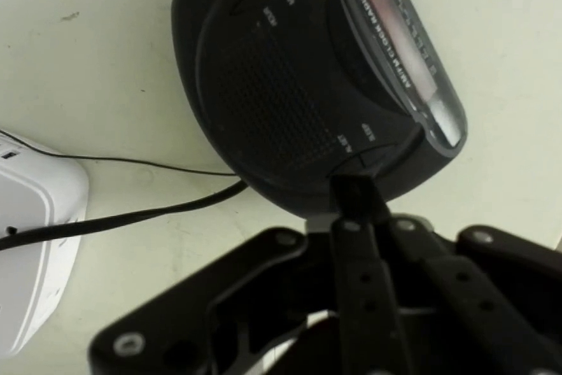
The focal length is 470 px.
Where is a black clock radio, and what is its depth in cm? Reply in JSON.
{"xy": [323, 99], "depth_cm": 18.6}
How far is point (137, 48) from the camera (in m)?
0.235
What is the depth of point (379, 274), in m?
0.099
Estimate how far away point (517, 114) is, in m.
0.237
